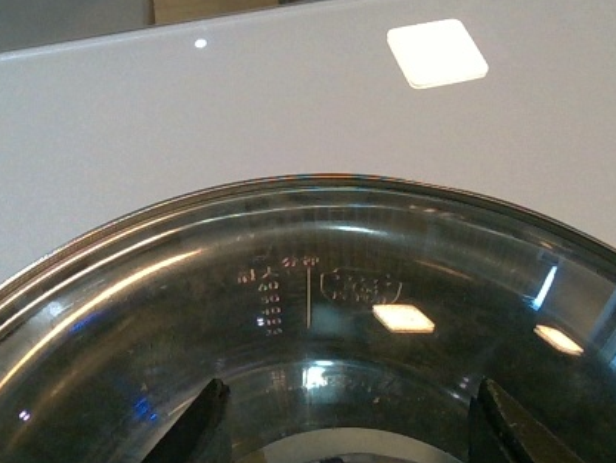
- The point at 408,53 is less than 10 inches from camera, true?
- No.
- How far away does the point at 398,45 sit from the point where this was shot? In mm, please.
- Estimated at 443 millimeters.
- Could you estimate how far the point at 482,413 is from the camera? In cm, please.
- Somewhere near 8.6 centimeters.
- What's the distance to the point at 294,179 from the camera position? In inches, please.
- Estimated at 7.4 inches.
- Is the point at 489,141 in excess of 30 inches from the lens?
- No.
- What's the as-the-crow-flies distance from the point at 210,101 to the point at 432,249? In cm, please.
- I'd say 26.6 centimeters.
